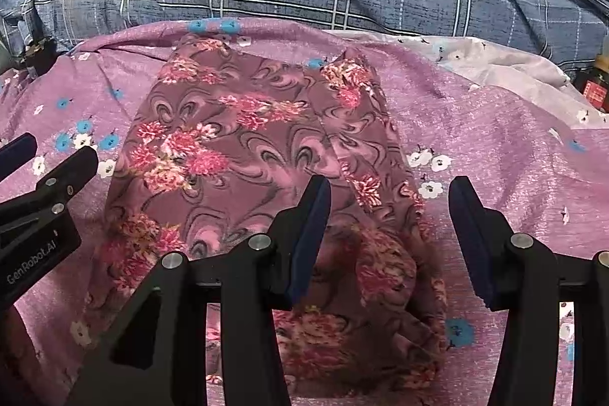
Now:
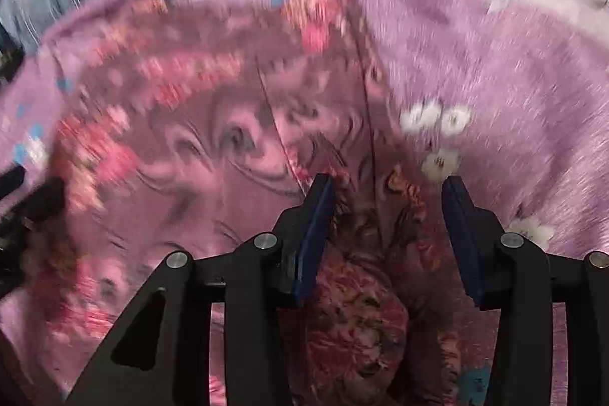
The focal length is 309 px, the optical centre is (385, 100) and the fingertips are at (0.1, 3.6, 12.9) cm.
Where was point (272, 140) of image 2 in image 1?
[331, 156]
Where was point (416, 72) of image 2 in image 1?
[416, 129]
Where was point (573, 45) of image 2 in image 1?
[526, 115]
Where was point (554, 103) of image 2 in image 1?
[509, 153]
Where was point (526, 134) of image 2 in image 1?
[488, 173]
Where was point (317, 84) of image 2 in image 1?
[354, 128]
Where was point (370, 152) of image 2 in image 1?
[390, 171]
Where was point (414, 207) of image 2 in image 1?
[416, 206]
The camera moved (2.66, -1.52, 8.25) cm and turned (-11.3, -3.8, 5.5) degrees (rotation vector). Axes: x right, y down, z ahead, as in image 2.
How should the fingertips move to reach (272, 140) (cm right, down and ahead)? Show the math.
Match in image 1: (331, 156)
Lens distortion: small
Corrected for the turn = (331, 156) rotated by (11.3, 3.8, -5.5) degrees = (355, 98)
Parallax in x = 355 - 272 = 83 px
Pixels from centre = 355 - 385 = -30 px
Depth = (focal length · move right - pixels from centre · move ahead) / parallax = (309 · 2.66 - (-30) · 8.25) / 83 = (821.94 - (-247.5)) / 83 = 1069.44 / 83 = 12.9 cm
Right of the camera ≈ -5.0 cm
Down from the camera ≈ 1.8 cm
From the fingertips = (right, down, depth) - fingertips = (-5.0, 1.8, 12.9) - (0.1, 3.6, 12.9) = (-5.1, -1.8, 0.0) cm
Between the fingers? no
